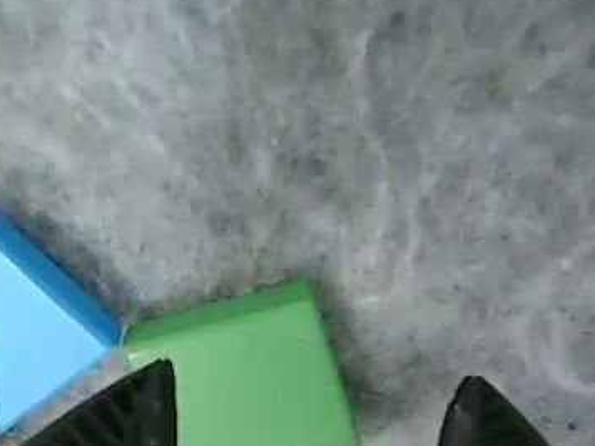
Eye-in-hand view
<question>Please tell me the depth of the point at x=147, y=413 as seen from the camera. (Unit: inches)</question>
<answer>4.4</answer>
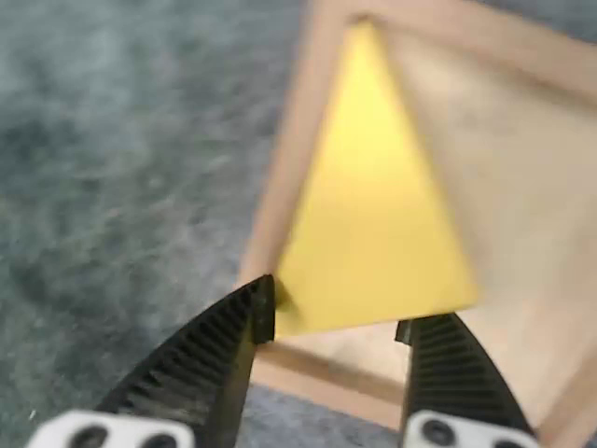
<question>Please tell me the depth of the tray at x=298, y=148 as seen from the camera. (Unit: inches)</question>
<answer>5.1</answer>
